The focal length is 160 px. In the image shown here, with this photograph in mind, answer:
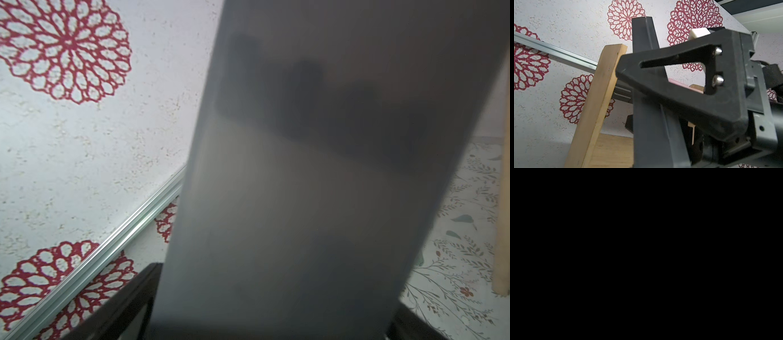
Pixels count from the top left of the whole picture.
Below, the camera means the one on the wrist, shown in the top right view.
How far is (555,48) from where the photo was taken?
61.0 cm

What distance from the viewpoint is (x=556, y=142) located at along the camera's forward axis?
0.67 metres

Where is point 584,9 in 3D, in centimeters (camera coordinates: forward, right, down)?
(63.9, -23.5, -26.4)

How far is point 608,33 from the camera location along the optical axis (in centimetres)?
67.8

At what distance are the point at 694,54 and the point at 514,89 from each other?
69.2cm

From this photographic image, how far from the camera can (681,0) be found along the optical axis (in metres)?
0.76

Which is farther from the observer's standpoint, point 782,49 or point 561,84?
point 782,49

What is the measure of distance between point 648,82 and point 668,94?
0.01 metres

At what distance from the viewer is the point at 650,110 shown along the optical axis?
93mm

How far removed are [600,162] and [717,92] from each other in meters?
0.41

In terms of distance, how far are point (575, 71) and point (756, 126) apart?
67.0cm

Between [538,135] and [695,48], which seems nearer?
[695,48]

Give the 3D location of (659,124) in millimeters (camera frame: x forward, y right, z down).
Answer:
(86, 6, 20)

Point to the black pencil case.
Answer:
[659, 141]

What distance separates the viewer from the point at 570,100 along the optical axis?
0.67m

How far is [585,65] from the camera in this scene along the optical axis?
2.169 ft

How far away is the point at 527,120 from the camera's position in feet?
2.06

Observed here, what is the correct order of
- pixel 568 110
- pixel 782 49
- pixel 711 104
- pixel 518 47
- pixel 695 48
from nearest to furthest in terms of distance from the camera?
pixel 711 104 → pixel 695 48 → pixel 518 47 → pixel 568 110 → pixel 782 49
